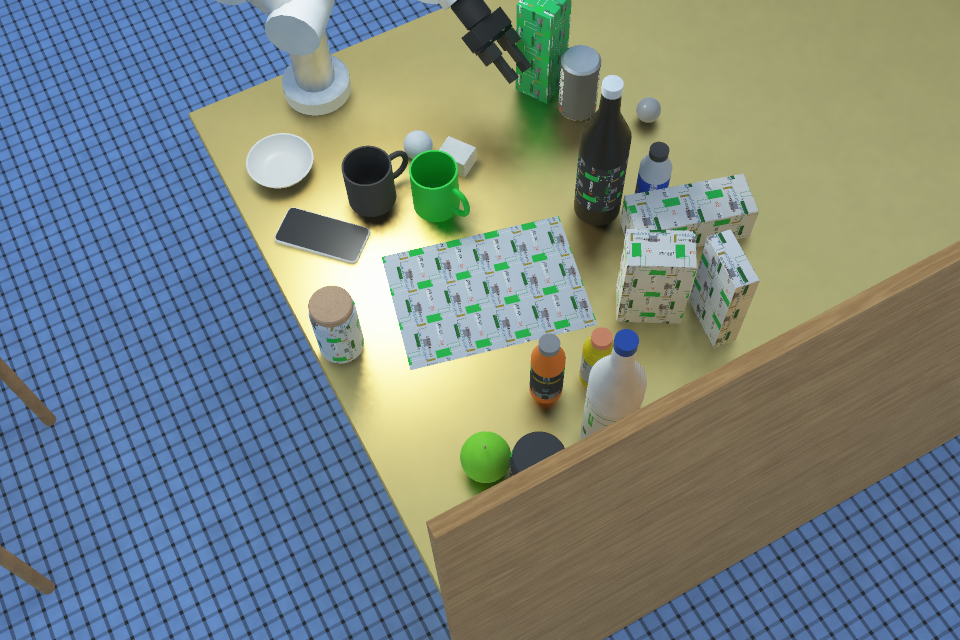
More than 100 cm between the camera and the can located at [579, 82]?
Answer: yes
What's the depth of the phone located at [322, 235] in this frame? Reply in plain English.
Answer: 173 cm.
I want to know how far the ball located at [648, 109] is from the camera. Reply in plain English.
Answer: Approximately 180 cm.
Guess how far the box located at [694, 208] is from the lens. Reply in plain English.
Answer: Roughly 166 cm.
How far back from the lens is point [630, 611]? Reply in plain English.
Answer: I'd say 201 cm.
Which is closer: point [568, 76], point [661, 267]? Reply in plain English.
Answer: Point [661, 267] is closest.
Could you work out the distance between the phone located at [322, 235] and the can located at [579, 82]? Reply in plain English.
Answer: About 49 cm, straight-line.
